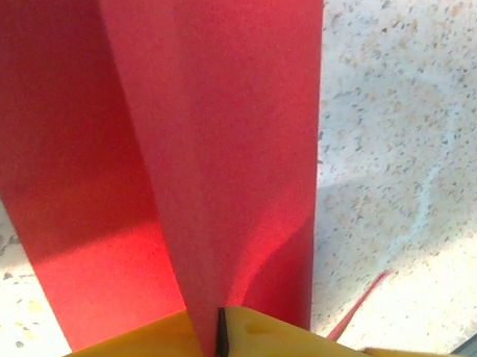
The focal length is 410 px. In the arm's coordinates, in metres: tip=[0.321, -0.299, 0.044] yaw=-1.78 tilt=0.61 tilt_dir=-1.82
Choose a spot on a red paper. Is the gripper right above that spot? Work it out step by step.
Red paper: at (135, 87)
Spot straight below the gripper: (156, 253)
Offset right in the picture ≈ -0.001 m
Offset up in the picture ≈ 0.048 m
Picture right, in the arm's axes = (cos(yaw), sin(yaw)) = (cos(-1.78), sin(-1.78)) = (-0.208, -0.978)
Picture up, in the arm's axes = (-sin(yaw), cos(yaw)) = (0.978, -0.208)
Move = offset right × picture right + offset up × picture up = -0.001 × (-0.208, -0.978) + 0.048 × (0.978, -0.208) = (0.047, -0.009) m
Target = tip + move = (0.321, -0.299) + (0.047, -0.009) = (0.368, -0.308) m
Length of the move = √(0.047² + (-0.009)²) = 0.048 m
Lined up (within 0.02 m)? 0.048 ≥ 0.02, so no
